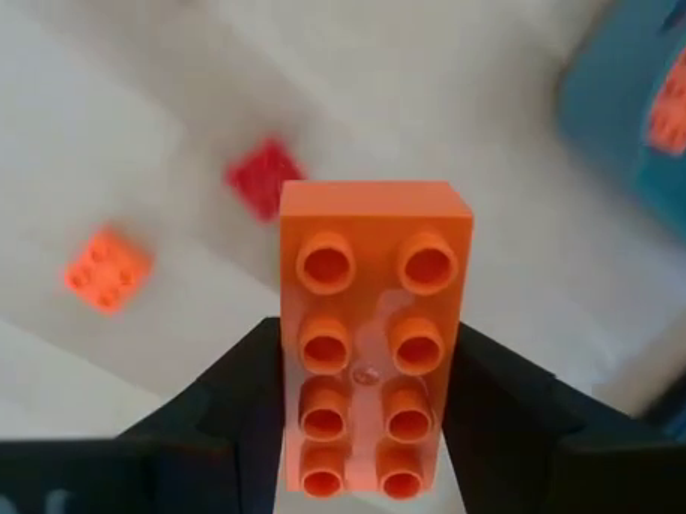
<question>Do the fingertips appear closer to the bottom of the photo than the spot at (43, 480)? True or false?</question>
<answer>false</answer>
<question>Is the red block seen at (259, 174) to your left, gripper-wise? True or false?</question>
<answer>true</answer>
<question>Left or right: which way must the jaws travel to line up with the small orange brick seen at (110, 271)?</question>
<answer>left</answer>
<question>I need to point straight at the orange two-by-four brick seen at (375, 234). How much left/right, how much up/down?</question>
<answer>right 0.1 centimeters, up 3.3 centimeters</answer>
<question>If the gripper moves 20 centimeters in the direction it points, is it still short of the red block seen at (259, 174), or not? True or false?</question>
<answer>false</answer>
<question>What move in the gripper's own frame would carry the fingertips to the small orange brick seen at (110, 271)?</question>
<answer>left 10.5 centimeters, down 2.9 centimeters, forward 12.5 centimeters</answer>
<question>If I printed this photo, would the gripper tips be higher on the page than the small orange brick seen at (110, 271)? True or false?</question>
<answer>false</answer>
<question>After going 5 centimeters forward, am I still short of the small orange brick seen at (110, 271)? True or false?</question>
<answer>true</answer>
